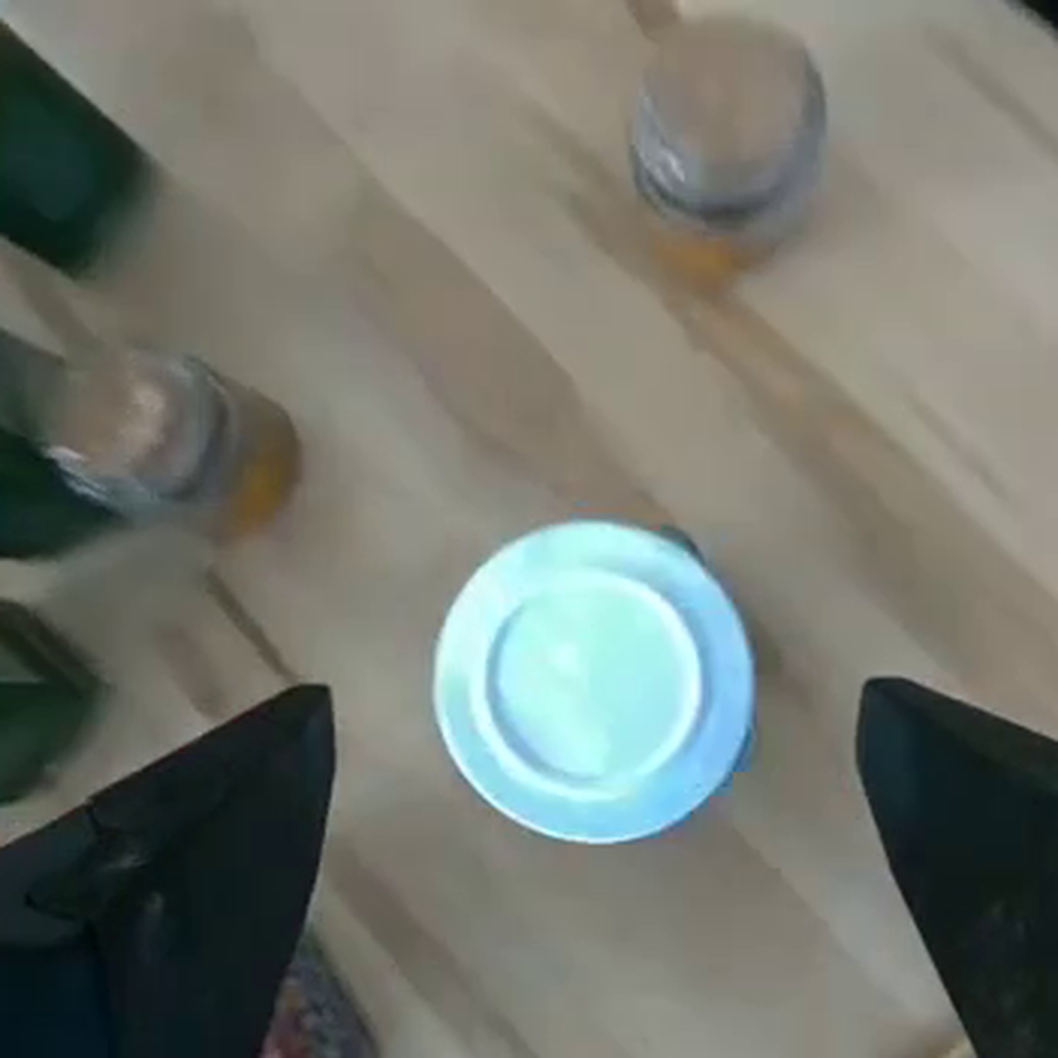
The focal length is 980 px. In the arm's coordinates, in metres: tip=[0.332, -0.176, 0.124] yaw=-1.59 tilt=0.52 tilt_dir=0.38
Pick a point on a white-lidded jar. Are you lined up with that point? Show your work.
White-lidded jar: pixel (589, 676)
Spot straight below the gripper: (631, 708)
Offset right in the picture: about -0.007 m
Offset up in the picture: about 0.006 m
Picture right, in the arm's axes = (cos(yaw), sin(yaw)) = (cos(-1.59), sin(-1.59)) = (-0.019, -1.000)
Picture up, in the arm's axes = (-sin(yaw), cos(yaw)) = (1.000, -0.019)
Move = offset right * picture right + offset up * picture up = -0.007 * (-0.019, -1.000) + 0.006 * (1.000, -0.019) = (0.006, 0.007) m
Target = tip + move = (0.332, -0.176) + (0.006, 0.007) = (0.338, -0.169) m
Length of the move = sqrt(0.006^2 + 0.007^2) = 0.009 m
Lined up (within 0.02 m)? 0.009 < 0.02, so yes
